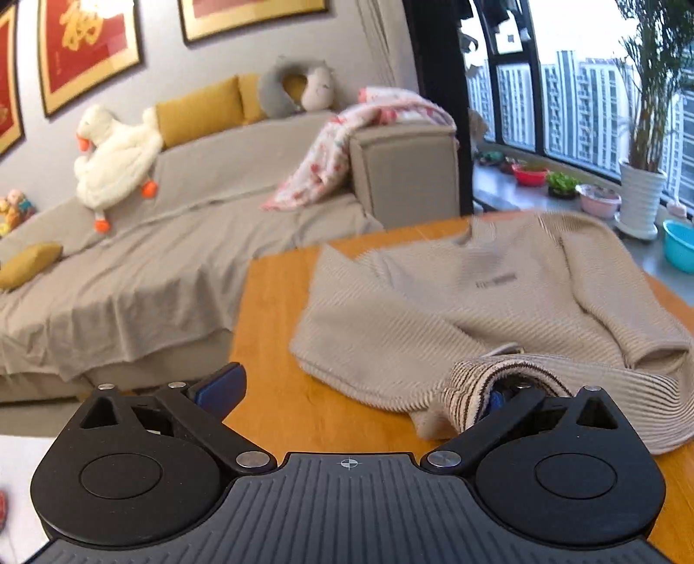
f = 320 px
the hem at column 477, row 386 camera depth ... 110 mm
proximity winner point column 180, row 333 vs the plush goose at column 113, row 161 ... point column 180, row 333
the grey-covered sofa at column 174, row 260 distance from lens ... 791 mm
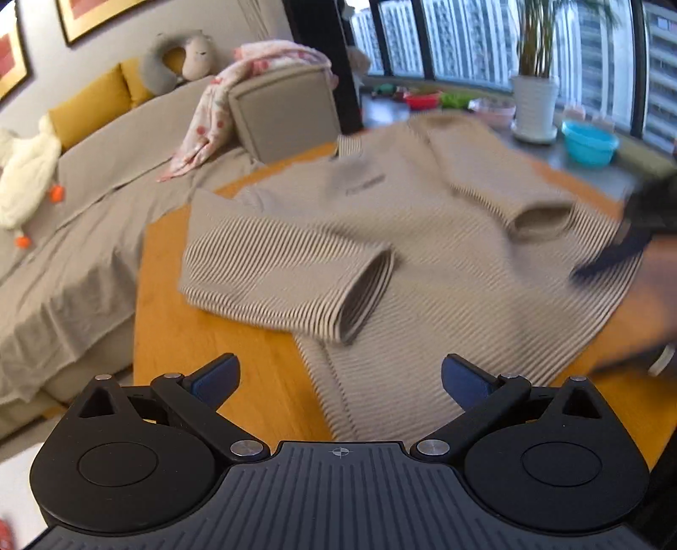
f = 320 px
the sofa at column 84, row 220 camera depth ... 727 mm
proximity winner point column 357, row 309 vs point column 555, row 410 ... point column 555, row 410
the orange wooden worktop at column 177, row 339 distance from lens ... 244 mm
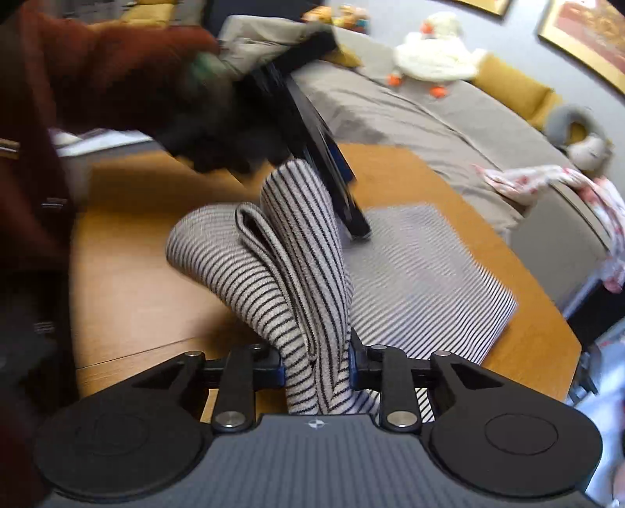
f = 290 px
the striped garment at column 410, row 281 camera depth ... 259 mm
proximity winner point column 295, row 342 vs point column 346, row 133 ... point column 295, row 342
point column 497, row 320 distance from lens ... 259 mm
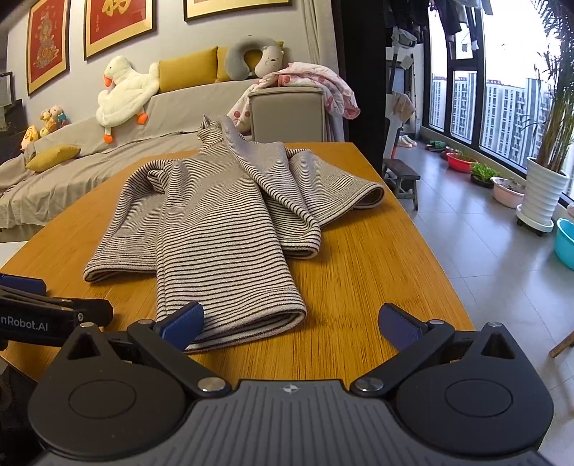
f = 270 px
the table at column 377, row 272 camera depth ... 201 mm
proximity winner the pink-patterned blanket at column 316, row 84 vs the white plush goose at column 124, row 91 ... the pink-patterned blanket
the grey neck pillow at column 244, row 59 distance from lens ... 1230 mm
